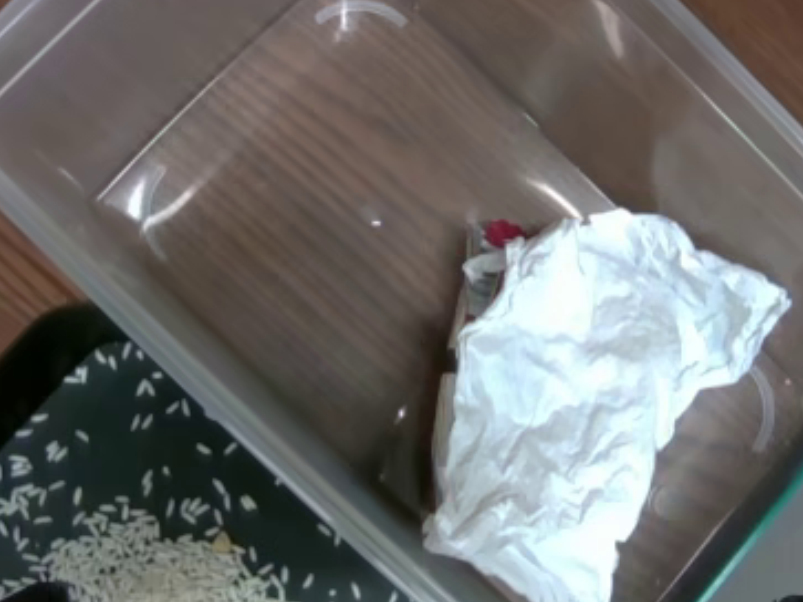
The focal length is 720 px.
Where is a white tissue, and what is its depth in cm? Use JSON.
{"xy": [624, 324], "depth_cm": 27.5}
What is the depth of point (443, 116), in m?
0.31
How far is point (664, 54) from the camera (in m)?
0.24
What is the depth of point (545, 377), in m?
0.26
